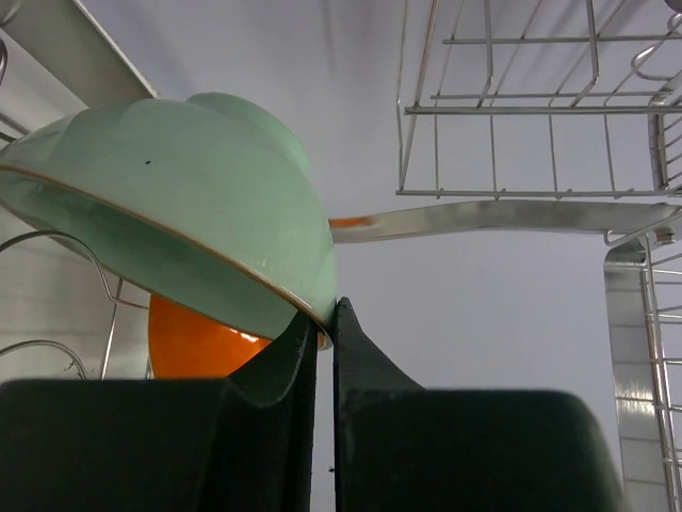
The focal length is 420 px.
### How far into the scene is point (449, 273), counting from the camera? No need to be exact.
It's roughly 0.60 m from the lens.

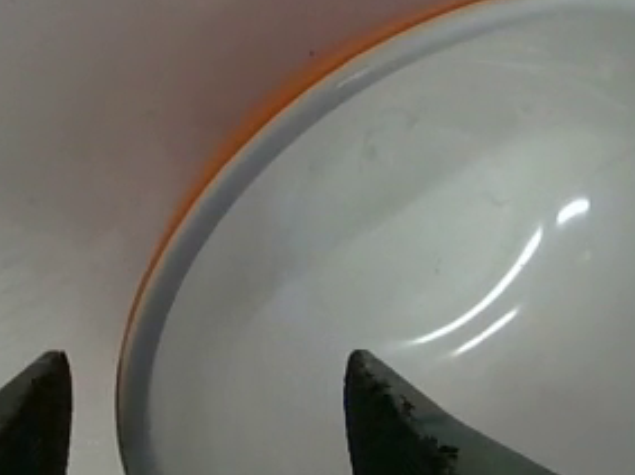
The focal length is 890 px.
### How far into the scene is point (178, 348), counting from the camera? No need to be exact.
It's roughly 0.15 m from the lens.

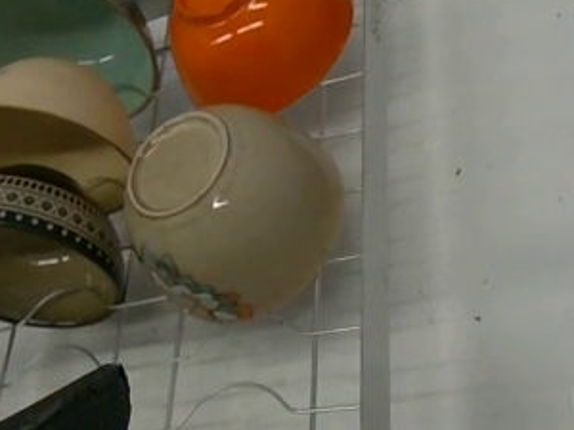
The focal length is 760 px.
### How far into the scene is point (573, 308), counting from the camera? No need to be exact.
It's roughly 0.35 m from the lens.

